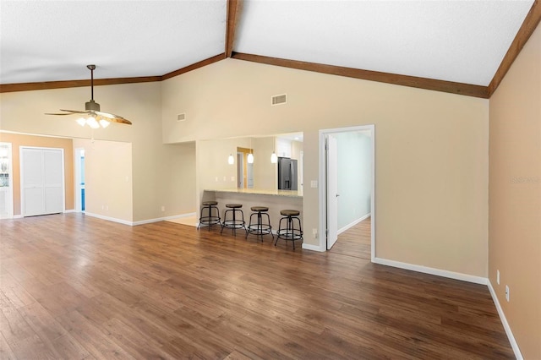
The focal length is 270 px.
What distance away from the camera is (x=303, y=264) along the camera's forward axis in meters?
4.01

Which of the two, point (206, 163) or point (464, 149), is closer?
point (464, 149)

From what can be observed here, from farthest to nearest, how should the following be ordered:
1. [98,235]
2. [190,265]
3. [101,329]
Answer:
1. [98,235]
2. [190,265]
3. [101,329]

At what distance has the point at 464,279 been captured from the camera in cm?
341

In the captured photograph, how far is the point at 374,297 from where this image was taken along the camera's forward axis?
9.78 feet

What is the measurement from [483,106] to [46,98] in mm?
7394

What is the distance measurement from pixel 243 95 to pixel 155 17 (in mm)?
2348

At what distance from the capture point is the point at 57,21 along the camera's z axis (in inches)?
114

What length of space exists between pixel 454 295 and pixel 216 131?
510 cm

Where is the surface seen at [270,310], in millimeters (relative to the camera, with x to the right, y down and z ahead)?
(-4, 1324, 2695)

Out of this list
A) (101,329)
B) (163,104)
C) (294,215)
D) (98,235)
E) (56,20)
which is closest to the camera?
(101,329)

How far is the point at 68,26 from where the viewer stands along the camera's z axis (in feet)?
10.1

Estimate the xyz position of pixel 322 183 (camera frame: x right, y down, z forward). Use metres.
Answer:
(0.91, 0.07, 4.67)

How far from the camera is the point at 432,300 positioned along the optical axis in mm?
2898

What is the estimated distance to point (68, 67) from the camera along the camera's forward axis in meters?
4.54

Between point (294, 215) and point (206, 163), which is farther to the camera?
point (206, 163)

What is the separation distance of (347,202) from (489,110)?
358 cm

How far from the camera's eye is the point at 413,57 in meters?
3.02

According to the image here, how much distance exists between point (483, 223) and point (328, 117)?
2589 millimetres

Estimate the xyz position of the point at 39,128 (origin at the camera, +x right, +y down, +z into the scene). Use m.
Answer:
(-4.54, -1.00, 5.22)

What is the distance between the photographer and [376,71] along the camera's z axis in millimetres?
3871

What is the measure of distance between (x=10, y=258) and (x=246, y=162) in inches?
242

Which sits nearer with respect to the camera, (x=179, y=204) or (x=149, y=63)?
(x=149, y=63)
